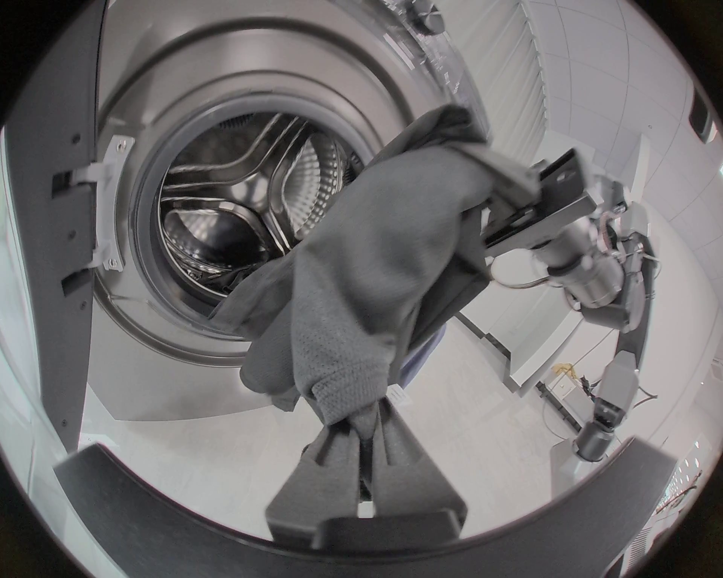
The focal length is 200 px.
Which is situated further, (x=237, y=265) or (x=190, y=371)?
(x=237, y=265)

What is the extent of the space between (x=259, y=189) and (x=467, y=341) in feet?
6.951

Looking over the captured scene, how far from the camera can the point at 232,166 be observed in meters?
0.328

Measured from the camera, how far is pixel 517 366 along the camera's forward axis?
1387 millimetres

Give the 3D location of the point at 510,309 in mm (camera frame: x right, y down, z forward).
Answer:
(1813, 264, 2008)

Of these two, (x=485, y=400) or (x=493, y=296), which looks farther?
(x=493, y=296)

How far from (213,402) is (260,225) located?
0.431 metres

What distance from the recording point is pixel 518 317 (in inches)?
77.22

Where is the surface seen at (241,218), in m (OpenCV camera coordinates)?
(-0.295, -0.173, 0.417)

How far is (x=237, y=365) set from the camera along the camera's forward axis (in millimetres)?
292

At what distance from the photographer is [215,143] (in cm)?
28.3

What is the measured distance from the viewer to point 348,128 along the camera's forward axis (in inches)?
6.78

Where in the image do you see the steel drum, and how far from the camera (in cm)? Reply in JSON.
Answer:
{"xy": [225, 210], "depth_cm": 38.2}

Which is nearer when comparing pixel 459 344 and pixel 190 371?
pixel 190 371

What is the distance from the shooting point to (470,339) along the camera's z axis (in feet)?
6.282

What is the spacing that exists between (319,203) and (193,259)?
37.7cm

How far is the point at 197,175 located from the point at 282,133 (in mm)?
209

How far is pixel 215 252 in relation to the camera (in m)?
0.450
